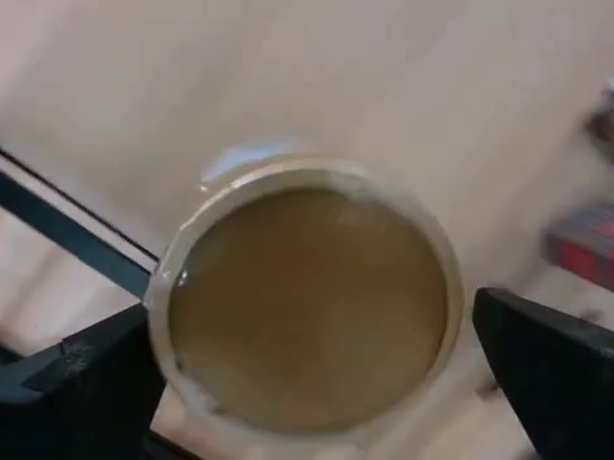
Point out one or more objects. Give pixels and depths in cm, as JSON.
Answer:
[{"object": "tan-topped jar", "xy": [308, 304], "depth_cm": 9.3}]

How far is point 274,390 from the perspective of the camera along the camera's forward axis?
0.093 m

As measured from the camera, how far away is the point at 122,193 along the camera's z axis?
0.170 meters

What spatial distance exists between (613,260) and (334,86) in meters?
0.268

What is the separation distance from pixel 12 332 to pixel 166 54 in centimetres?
29.0

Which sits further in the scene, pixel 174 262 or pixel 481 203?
pixel 481 203

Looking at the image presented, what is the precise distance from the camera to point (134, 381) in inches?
3.14

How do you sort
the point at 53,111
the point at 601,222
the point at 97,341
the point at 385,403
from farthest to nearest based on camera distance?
the point at 601,222 → the point at 53,111 → the point at 385,403 → the point at 97,341

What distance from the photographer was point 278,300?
92mm

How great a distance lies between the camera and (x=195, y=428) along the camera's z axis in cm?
37.5

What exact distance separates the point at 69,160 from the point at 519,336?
0.548 feet

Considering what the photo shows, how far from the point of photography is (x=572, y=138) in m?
0.362

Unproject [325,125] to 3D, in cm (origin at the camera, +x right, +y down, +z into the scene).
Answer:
(0.8, -4.5, 17.9)

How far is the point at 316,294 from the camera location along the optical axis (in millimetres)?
93

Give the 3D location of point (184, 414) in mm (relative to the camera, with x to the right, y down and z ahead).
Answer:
(-112, 169, 369)

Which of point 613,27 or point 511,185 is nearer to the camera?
point 613,27

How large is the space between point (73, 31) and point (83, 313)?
24.7 cm

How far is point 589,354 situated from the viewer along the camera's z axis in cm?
7.2
